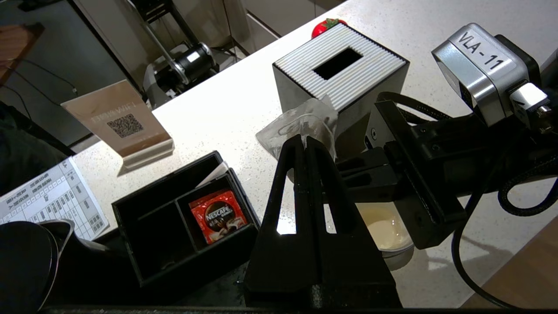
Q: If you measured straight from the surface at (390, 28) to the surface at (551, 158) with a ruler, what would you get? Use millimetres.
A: 565 millimetres
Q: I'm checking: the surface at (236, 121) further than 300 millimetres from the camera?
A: yes
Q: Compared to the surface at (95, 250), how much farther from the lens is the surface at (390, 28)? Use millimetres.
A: 319 millimetres
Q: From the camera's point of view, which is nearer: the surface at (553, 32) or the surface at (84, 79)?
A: the surface at (553, 32)
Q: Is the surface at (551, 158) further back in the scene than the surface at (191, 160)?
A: no
